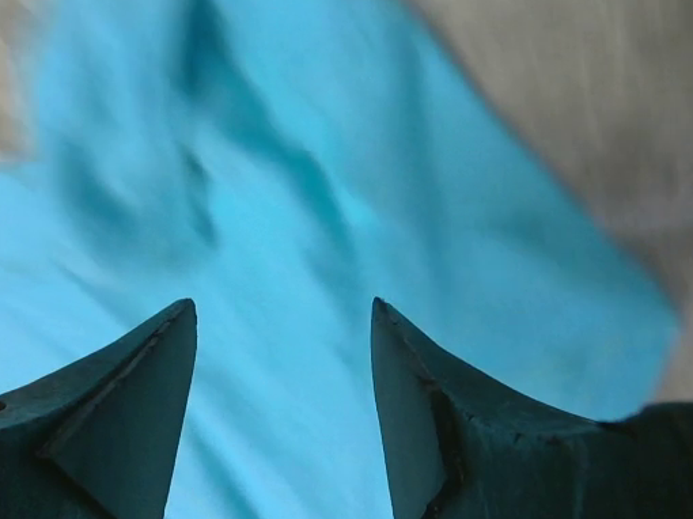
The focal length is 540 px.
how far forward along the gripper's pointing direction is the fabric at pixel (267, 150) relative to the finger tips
Approximately 0.070 metres
